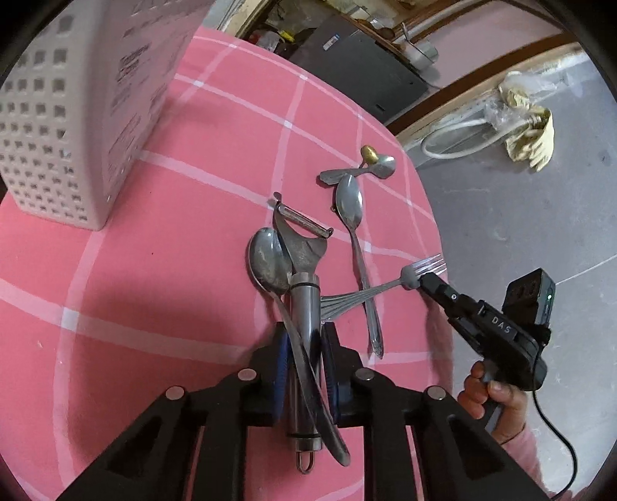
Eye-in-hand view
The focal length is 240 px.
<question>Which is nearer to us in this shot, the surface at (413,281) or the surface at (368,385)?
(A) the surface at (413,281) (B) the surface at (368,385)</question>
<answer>B</answer>
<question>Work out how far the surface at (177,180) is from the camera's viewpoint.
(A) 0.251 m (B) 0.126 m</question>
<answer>B</answer>
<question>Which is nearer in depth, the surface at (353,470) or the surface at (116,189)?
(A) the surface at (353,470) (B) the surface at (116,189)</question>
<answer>B</answer>
